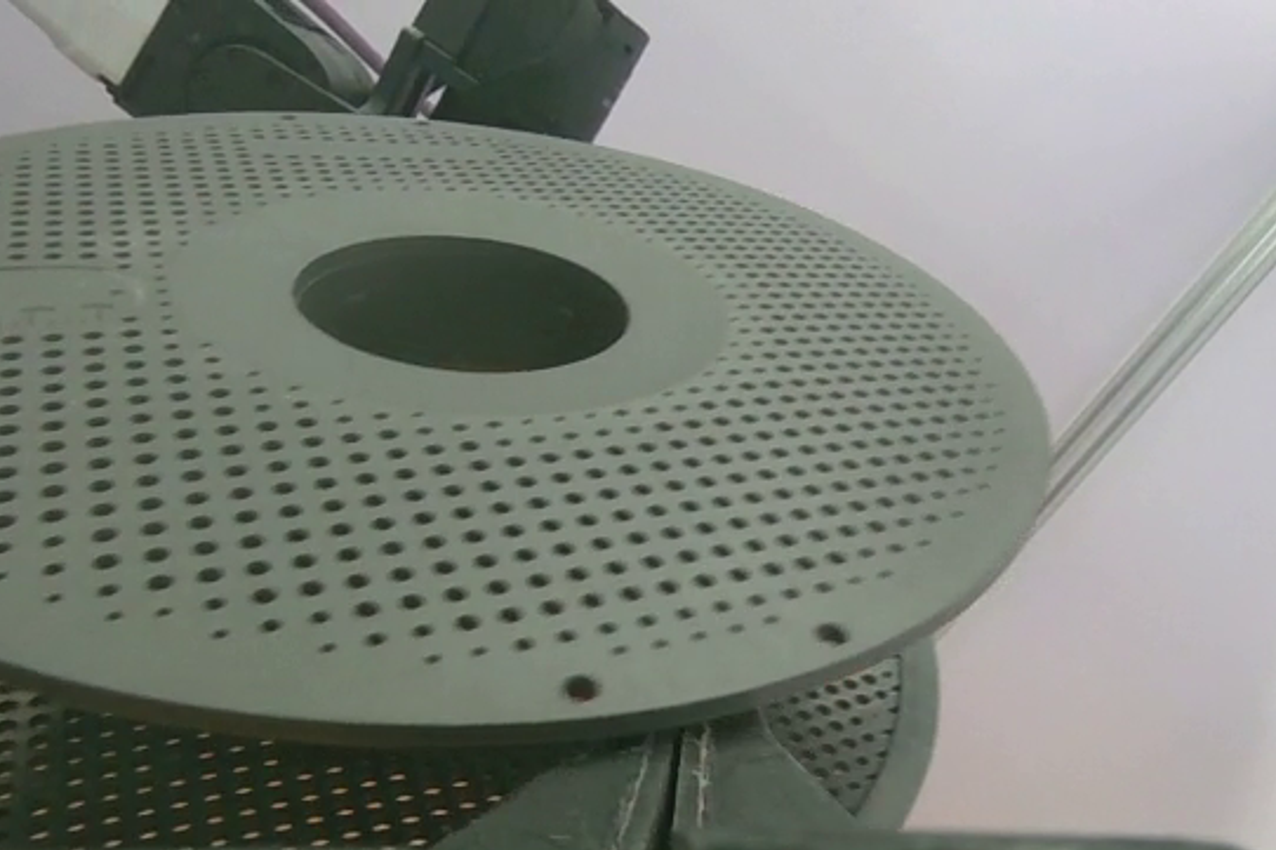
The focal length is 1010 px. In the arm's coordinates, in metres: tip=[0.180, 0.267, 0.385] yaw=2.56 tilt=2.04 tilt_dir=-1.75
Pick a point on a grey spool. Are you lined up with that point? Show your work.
Grey spool: pixel (238, 528)
Where the gripper would land if lowered vertically: (684, 681)
Offset right in the picture ≈ -0.056 m
Offset up in the picture ≈ -0.033 m (measured parallel to the ground, though from here the point appears above the landing spot)
Picture right, in the arm's axes = (cos(yaw), sin(yaw)) = (cos(2.56), sin(2.56)) = (-0.836, 0.549)
Picture up, in the arm's axes = (-sin(yaw), cos(yaw)) = (-0.549, -0.836)
Move = offset right × picture right + offset up × picture up = -0.056 × (-0.836, 0.549) + (-0.033) × (-0.549, -0.836) = (0.065, -0.003) m
New position = tip + move = (0.180, 0.267) + (0.065, -0.003) = (0.245, 0.264) m
Distance to move = √(0.065² + (-0.003)²) = 0.065 m
Lined up (within 0.02 m)? 0.065 ≥ 0.02, so no
